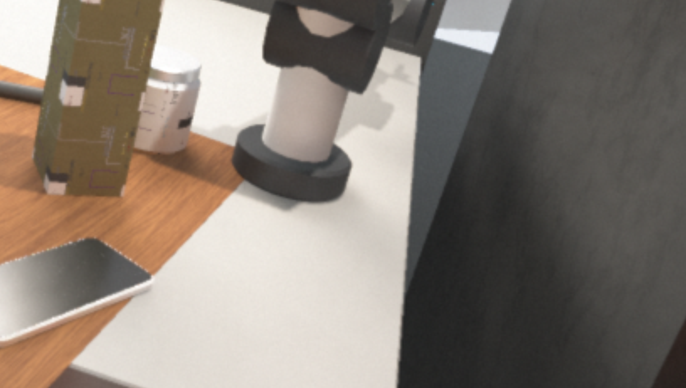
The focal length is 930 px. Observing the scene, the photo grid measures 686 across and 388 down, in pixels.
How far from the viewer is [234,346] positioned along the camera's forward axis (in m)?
0.689

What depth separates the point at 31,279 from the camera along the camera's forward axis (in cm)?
67.0

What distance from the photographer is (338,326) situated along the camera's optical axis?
0.759m

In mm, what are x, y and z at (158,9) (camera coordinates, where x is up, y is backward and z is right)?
(158, -780, -156)

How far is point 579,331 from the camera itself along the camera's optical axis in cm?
72.1

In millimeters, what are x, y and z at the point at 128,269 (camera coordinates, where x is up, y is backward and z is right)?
(-60, -724, -168)

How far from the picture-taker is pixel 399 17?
1.109m

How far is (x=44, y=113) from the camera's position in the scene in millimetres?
834

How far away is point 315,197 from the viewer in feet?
3.148

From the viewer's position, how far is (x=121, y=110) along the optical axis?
80.8 centimetres

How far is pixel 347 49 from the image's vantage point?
0.900m
